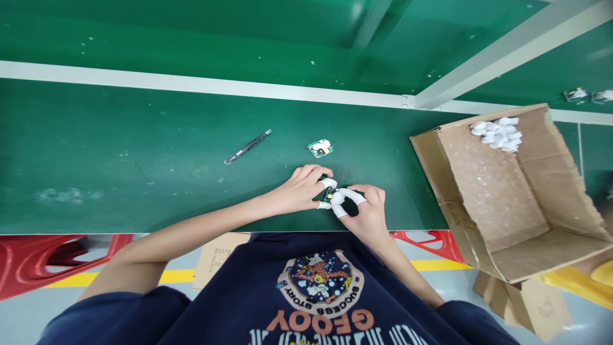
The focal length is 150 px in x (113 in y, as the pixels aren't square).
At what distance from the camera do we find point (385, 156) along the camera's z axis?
327 millimetres

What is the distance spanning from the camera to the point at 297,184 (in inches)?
10.15

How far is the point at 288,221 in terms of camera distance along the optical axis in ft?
0.964

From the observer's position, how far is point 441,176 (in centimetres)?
29.6

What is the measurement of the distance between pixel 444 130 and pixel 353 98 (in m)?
0.232

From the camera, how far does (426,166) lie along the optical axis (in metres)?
0.323

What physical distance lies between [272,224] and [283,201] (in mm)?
88

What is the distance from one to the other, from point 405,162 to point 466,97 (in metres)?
0.770

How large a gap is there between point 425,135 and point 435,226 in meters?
0.266

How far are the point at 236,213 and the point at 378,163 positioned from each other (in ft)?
0.992

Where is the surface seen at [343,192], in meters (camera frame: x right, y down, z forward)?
(0.066, 0.047, 0.283)

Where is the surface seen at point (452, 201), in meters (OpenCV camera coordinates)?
(0.281, 0.071, 0.294)

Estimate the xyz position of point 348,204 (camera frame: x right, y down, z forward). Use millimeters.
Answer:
(80, 82, 304)

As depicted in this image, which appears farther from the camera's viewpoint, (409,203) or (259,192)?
(409,203)

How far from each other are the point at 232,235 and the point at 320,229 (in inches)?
30.63

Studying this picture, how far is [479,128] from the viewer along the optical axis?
0.344m

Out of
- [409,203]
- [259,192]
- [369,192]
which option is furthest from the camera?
[409,203]

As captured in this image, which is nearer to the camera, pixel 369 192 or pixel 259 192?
pixel 369 192

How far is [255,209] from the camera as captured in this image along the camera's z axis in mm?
248

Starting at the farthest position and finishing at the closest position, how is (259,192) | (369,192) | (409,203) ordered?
1. (409,203)
2. (259,192)
3. (369,192)

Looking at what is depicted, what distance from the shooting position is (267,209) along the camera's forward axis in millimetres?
247

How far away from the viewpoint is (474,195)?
35.1 centimetres
